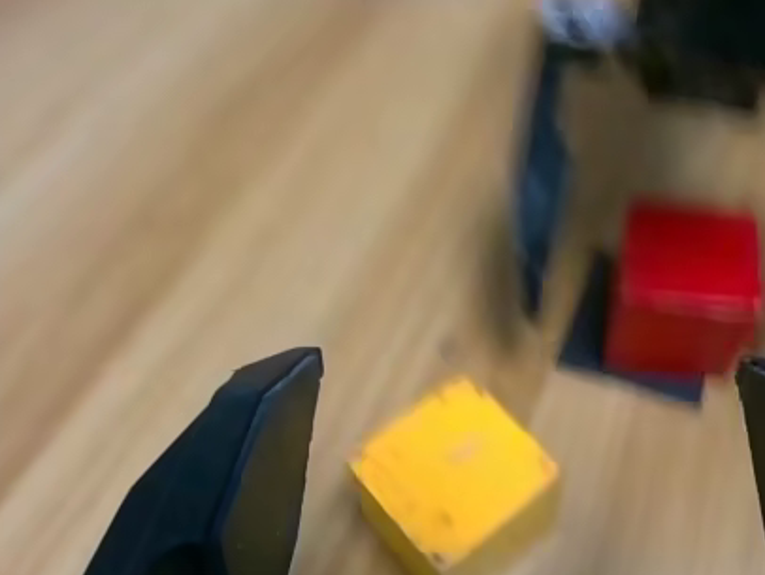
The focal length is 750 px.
Horizontal move in the image needed to bring the yellow block at pixel (458, 487) to the red block at pixel (684, 313): right.
In this shot, the vertical image direction of the yellow block at pixel (458, 487) with respect to the red block at pixel (684, 313) is down.
